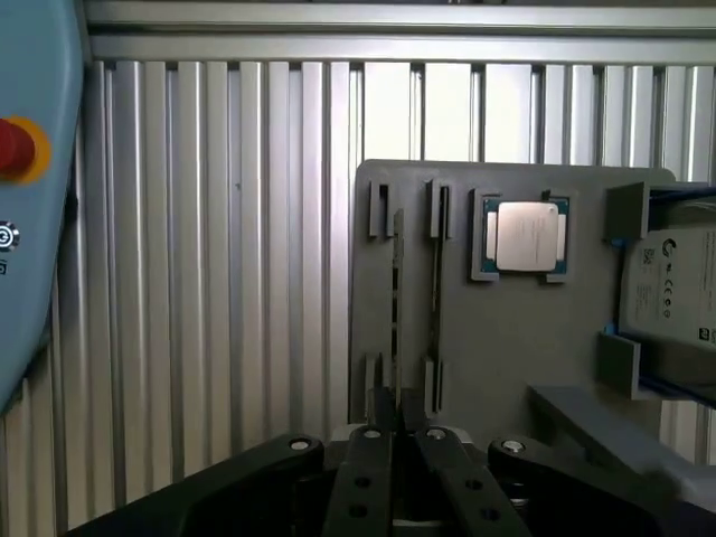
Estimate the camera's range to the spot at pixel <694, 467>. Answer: ~6.4 in
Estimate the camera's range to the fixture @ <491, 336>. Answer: ~11.2 in
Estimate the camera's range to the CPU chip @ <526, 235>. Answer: ~10.5 in
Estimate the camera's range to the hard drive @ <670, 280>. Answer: ~9.3 in
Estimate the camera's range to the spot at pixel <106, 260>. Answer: ~11.4 in
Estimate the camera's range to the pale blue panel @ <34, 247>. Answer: ~9.8 in
